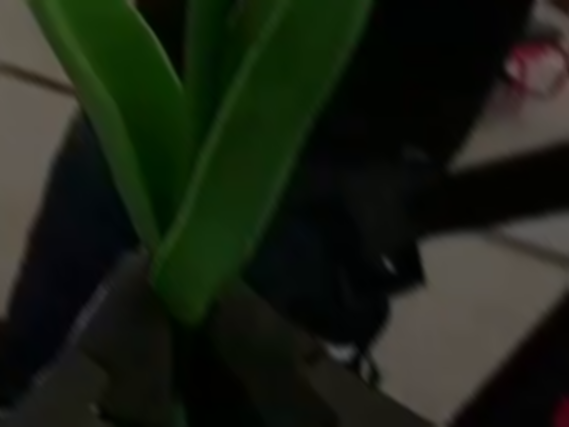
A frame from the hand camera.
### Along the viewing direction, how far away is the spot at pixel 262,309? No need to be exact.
9 centimeters

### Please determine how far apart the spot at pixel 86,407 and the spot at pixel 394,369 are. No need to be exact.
176 centimeters

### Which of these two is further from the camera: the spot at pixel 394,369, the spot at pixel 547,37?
the spot at pixel 547,37

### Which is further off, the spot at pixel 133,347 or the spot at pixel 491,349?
the spot at pixel 491,349

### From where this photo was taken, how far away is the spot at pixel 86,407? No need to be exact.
6 centimeters

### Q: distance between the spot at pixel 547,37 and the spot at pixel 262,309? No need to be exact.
315 centimeters

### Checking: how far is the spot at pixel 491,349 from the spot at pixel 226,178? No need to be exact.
197 centimeters

